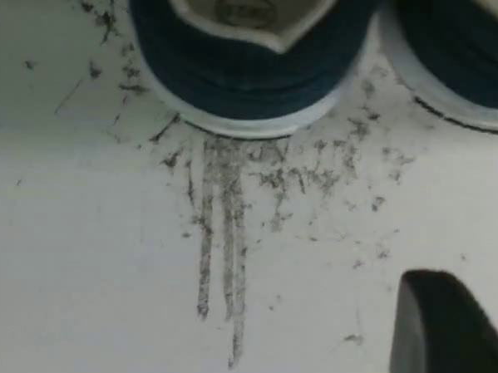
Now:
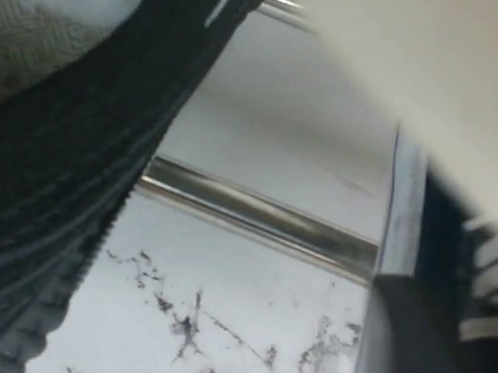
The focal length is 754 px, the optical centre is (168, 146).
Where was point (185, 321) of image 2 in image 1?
[105, 15]
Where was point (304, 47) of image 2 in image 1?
out of view
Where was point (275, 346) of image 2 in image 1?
hidden
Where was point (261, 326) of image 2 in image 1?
hidden
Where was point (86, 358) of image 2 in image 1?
[37, 53]
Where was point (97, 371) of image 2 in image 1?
[47, 61]
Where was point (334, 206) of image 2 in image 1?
out of view
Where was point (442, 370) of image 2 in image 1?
on the gripper
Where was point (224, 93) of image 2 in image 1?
out of view
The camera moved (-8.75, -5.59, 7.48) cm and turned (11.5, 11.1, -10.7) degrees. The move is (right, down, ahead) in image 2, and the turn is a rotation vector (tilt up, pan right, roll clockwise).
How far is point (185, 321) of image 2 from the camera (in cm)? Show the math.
Same point in image 1: (105, 15)
Lens distortion: small
With the camera's turn undone = (105, 15) rotated by (-11.5, -11.1, 10.7) degrees = (-32, 142)
Shift in x = -32 - 185 = -217 px
Pixels from centre = -32 - 168 = -200 px
Depth = (focal length * move right - pixels from centre * move ahead) / shift = (754 * (-8.75) - (-200) * 7.48) / (-217) = (-6597.5 - (-1496)) / (-217) = -5101.5 / (-217) = 23.5 cm
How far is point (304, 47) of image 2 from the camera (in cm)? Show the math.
Same point in image 1: out of view, so can't triangulate
Depth ≈ 27.0 cm
